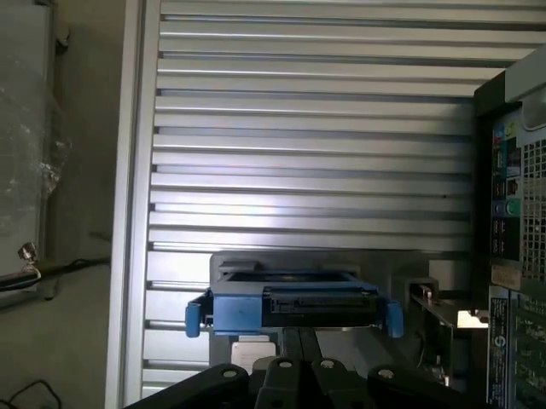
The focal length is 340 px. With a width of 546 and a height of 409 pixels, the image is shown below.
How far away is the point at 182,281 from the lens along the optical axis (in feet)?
1.109

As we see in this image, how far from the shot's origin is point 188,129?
34.7 cm

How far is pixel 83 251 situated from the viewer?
1187mm

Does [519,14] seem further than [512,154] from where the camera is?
Yes

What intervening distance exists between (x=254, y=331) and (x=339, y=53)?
0.953 feet

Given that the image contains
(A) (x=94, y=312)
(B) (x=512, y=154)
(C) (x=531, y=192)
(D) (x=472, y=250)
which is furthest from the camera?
(A) (x=94, y=312)

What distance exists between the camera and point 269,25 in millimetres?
348

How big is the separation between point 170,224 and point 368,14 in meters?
0.298

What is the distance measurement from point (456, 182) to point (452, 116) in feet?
0.222

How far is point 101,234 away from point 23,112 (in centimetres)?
45.4

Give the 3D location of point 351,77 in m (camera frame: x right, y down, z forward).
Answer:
(0.080, -0.134, 0.342)

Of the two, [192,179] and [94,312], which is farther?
[94,312]

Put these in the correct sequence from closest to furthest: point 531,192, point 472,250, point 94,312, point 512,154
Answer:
point 531,192 < point 512,154 < point 472,250 < point 94,312

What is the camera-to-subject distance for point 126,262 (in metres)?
0.341

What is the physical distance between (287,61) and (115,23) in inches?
47.14

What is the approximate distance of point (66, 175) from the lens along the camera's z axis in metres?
1.205

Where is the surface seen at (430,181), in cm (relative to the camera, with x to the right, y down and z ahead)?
(15.8, -2.7, 33.5)

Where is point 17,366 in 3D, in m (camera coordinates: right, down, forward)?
(-0.899, 0.559, 1.171)

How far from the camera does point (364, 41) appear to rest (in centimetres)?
34.3

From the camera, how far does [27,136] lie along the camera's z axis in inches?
40.90

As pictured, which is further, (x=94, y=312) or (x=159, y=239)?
(x=94, y=312)

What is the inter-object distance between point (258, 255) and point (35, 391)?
1.305 meters

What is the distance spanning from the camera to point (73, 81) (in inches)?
48.27
